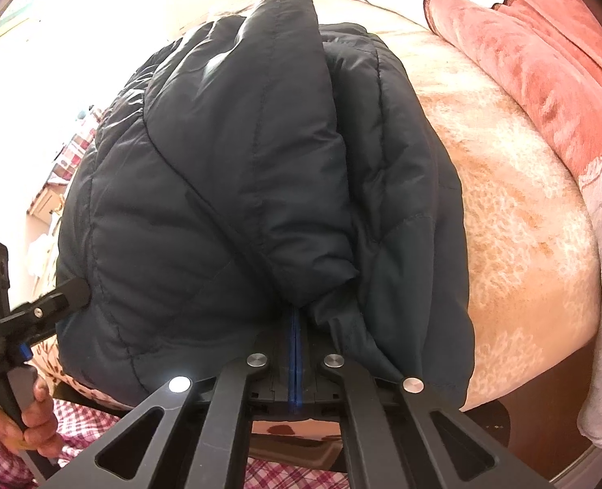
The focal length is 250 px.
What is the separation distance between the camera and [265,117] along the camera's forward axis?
8.3 centimetres

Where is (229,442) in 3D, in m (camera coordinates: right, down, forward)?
(-0.016, 0.046, 0.043)

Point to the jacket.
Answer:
[234, 196]

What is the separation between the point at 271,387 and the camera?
7.0cm

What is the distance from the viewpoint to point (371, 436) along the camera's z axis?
46 mm

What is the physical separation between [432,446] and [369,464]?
0.017 meters

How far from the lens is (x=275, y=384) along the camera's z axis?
7.1cm

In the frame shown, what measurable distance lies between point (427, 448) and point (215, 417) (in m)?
0.054

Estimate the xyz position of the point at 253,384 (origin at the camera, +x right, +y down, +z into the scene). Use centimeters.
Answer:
(-1.5, 4.5, 7.1)

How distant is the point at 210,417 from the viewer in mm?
51

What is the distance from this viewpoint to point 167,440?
0.130 feet

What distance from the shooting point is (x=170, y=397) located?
0.055 meters

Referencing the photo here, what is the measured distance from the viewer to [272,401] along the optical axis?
0.065m
